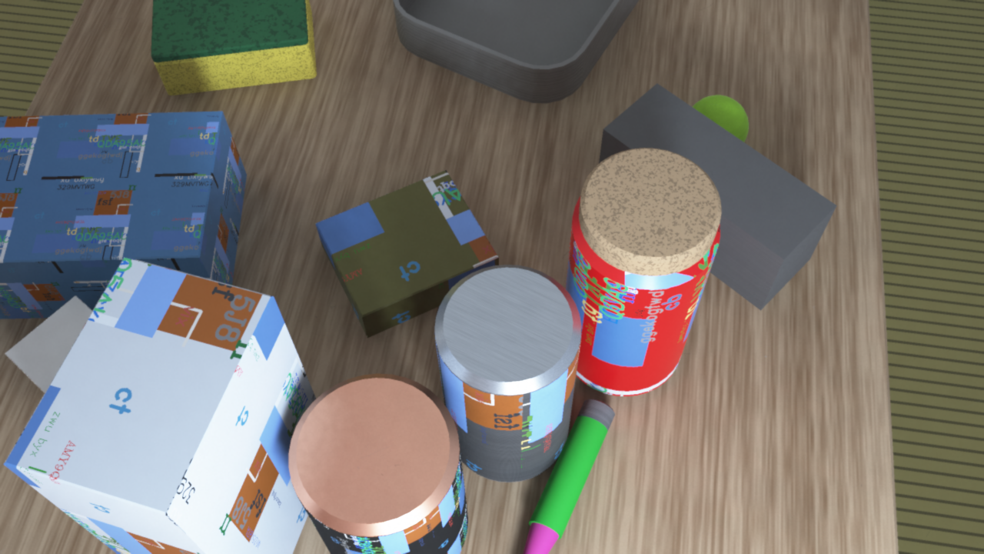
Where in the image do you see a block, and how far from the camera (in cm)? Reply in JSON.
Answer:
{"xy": [747, 185], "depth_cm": 55.4}

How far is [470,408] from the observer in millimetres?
450

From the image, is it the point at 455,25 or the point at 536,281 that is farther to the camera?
the point at 455,25

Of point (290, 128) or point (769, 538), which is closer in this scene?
point (769, 538)

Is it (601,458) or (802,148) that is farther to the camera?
(802,148)

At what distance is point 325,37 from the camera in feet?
2.281

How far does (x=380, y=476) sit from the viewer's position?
0.415m

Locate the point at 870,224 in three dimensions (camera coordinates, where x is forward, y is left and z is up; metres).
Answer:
(0.607, -0.234, 0.033)

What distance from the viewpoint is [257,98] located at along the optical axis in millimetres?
667

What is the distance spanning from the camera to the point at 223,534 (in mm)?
406

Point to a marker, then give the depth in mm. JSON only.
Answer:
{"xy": [568, 476], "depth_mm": 509}

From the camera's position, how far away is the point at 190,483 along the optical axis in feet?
1.185

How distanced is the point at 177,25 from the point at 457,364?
35.7 cm

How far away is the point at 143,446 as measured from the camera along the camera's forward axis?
0.362 meters

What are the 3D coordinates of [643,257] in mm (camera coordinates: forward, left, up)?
(429, -66, 9)

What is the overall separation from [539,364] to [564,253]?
182 mm

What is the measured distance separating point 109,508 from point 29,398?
21.8cm

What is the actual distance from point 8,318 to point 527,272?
0.330 meters

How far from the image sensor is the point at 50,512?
0.522 metres
